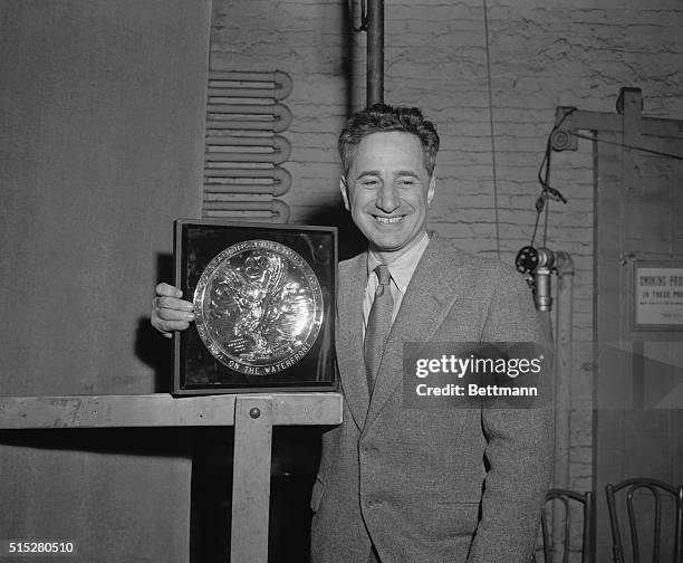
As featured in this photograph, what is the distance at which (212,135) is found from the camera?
10.7 feet

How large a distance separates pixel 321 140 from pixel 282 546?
6.46ft

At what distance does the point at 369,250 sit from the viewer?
1.65m

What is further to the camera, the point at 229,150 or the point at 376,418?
the point at 229,150

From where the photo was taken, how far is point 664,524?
328 centimetres

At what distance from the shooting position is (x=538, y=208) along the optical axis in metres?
3.29

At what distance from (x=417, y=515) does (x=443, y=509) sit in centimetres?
6

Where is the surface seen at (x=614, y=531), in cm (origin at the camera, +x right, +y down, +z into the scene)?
(123, 112, 280)

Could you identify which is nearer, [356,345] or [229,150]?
[356,345]

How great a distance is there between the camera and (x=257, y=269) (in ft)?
4.28

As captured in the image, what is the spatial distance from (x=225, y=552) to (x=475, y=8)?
2950 millimetres

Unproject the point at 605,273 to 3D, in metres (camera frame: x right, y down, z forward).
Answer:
(1.39, -0.04, 3.29)

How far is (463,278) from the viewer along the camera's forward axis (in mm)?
1479

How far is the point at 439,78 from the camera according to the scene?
3299 millimetres

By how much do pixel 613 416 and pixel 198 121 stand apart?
263 cm

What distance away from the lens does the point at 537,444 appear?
1343 millimetres

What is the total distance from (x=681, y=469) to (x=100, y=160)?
10.4ft

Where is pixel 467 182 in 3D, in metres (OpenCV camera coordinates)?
(0.66, -0.52, 3.29)

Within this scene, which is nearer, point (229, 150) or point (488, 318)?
point (488, 318)

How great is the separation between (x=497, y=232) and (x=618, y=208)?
0.66 m

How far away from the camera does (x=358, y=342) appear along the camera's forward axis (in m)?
1.49
